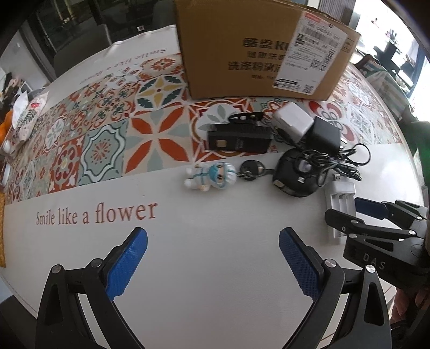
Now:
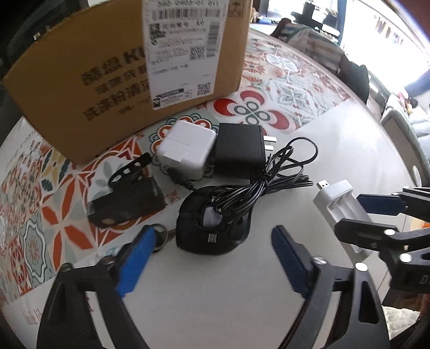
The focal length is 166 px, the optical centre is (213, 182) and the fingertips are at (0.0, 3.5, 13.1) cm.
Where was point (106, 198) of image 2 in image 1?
[230, 126]
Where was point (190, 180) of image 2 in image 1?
[293, 140]
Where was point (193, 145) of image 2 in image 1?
[300, 120]
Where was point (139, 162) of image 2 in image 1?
[255, 116]
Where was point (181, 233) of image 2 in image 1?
[282, 169]
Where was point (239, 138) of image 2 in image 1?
[328, 130]
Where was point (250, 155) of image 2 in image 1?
[332, 142]
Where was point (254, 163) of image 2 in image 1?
[333, 148]
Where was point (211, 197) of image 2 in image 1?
[305, 155]
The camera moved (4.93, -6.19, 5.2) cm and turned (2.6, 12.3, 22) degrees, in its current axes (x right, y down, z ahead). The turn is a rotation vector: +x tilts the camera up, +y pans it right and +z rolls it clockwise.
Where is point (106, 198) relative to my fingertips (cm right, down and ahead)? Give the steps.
Same point in image 1: (230, 126)
Lens distortion: too large to triangulate
Depth by eye: about 11.9 cm
Right of the camera: about -9.1 cm
Down from the camera: about 1.3 cm
Offset = (right, down, depth) - fingertips = (-9.1, 1.3, 11.9) - (0.0, 3.5, 13.1) = (-9.1, -2.2, -1.2) cm
Is that point where the fingertips would close? no
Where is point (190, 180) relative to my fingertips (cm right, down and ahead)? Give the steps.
Same point in image 1: (293, 140)
Lens distortion: too large to triangulate
Depth by eye: about 15.3 cm
Right of the camera = (x - centre x) * depth / focal length = (190 - 213) * 15.3 / 166 = -2.1 cm
Down from the camera = (y - centre y) * depth / focal length = (180 - 182) * 15.3 / 166 = -0.2 cm
Offset = (right, down, depth) - fingertips = (-2.1, -0.2, 15.3) - (0.0, 3.5, 13.1) = (-2.1, -3.7, 2.2) cm
Is that point where the fingertips would close? no
